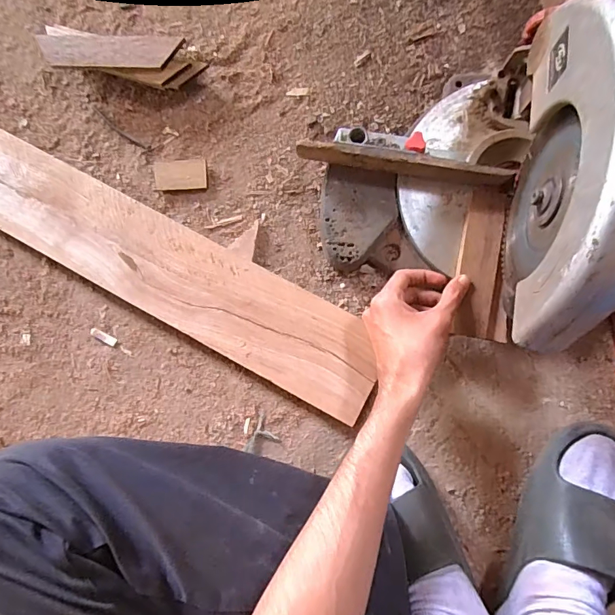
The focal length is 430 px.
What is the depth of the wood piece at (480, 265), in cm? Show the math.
Endpoints: (481, 187), (480, 338)
True size ≈ 15.4 cm
Size in pixels = √((481 − 480)² + (338 − 187)²) = 151 px
Depth = focal length × true size ÷ size in pixels = 430 × 15.4 ÷ 151 = 43.9 cm
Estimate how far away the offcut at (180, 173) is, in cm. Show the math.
Endpoints: (154, 177), (207, 174)
True size ≈ 6.3 cm
Size in pixels = √((207 − 154)² + (177 − 174)²) = 53 px
Depth = focal length × true size ÷ size in pixels = 430 × 6.3 ÷ 53 = 51.1 cm
